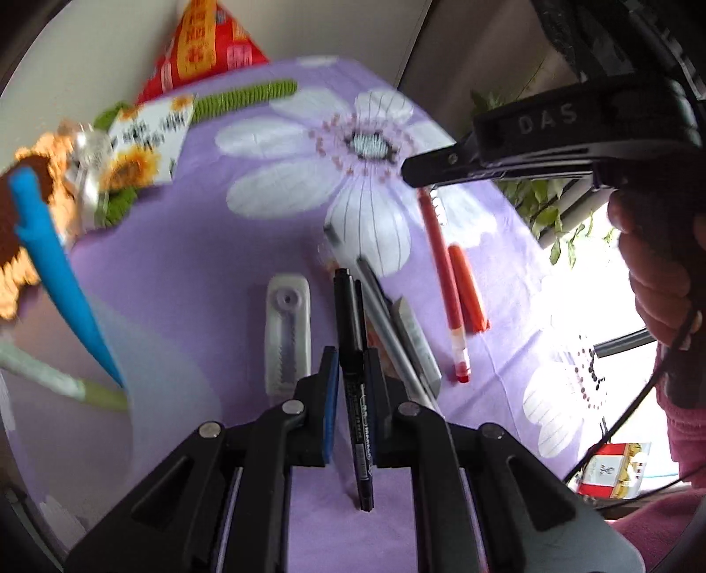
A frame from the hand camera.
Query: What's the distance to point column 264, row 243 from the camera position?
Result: 16.9 cm
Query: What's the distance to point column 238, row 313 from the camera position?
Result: 14.9 cm
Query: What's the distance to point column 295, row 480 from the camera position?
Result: 12.0 cm
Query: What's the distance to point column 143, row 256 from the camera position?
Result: 14.5 cm
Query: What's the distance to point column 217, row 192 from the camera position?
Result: 17.5 cm
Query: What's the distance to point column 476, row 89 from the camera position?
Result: 51.6 cm
